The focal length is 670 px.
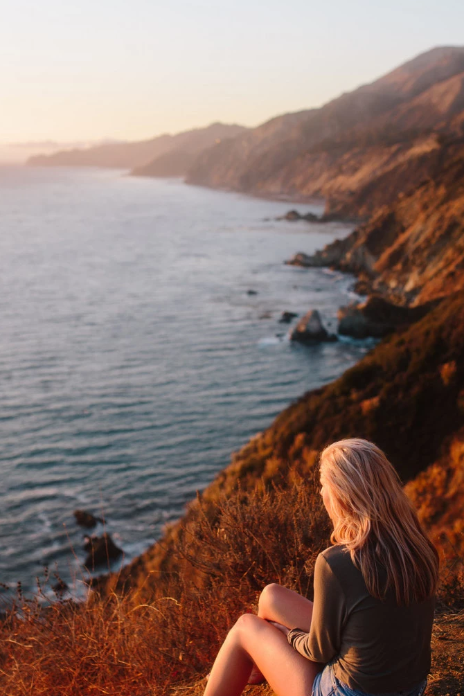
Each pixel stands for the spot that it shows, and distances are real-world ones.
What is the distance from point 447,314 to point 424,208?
37.7 m

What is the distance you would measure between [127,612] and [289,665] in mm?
2402

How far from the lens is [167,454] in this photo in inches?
991

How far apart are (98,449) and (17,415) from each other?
5.20 meters

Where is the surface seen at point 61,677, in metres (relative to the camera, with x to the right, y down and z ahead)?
(-1.22, 2.37, 4.79)

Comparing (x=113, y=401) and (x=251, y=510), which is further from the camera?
(x=113, y=401)

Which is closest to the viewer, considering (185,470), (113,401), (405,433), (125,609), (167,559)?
(125,609)

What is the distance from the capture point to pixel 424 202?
56337 millimetres

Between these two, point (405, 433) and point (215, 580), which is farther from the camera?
point (405, 433)

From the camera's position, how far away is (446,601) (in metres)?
5.04

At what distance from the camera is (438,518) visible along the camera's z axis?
1322 cm

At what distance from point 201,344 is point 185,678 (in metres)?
34.9

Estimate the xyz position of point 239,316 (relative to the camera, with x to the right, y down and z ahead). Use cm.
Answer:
(56, -209, 4580)

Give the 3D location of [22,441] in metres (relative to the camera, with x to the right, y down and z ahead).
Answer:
(-8.08, 3.63, 26.18)

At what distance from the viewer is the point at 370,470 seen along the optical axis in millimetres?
2931

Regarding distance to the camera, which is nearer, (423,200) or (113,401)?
(113,401)

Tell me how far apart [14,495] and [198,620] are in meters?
19.0

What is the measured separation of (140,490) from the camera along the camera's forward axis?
2259cm

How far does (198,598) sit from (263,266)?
62085 millimetres

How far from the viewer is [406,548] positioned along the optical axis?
9.61ft

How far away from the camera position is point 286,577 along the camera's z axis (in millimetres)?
4834

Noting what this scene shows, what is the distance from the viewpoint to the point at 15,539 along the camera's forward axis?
19.7 m

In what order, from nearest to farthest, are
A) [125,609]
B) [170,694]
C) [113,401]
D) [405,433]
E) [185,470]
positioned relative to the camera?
[170,694], [125,609], [405,433], [185,470], [113,401]
